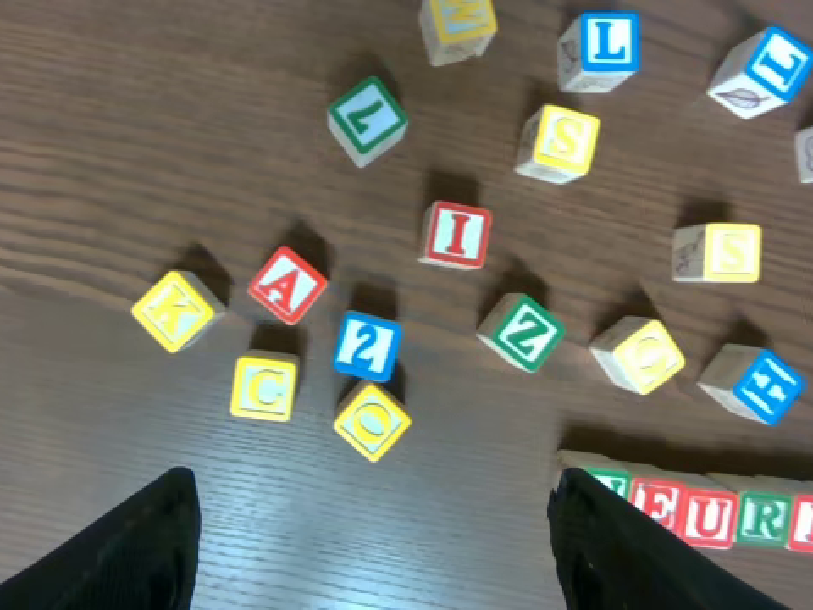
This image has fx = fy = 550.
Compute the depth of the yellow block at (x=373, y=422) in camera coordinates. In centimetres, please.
approximately 27.8 cm

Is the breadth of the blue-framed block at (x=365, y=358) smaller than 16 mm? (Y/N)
N

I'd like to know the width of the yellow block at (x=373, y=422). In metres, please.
approximately 0.033 m

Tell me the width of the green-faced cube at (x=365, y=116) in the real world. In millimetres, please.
approximately 33 mm

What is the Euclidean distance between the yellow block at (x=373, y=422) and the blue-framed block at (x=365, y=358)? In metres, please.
approximately 0.033 m

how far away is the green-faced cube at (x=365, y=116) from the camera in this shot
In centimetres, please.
approximately 27.2 cm

